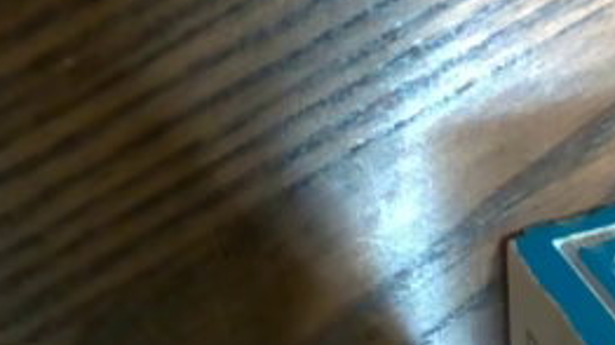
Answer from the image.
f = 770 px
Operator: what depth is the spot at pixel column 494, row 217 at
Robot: 8.8 cm.
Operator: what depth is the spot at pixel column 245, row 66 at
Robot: 7.4 cm.
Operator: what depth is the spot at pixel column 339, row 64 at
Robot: 7.5 cm.
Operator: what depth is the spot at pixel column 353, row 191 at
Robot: 8.2 cm.
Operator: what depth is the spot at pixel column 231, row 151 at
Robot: 7.8 cm.
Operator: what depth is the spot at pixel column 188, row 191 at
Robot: 7.9 cm.
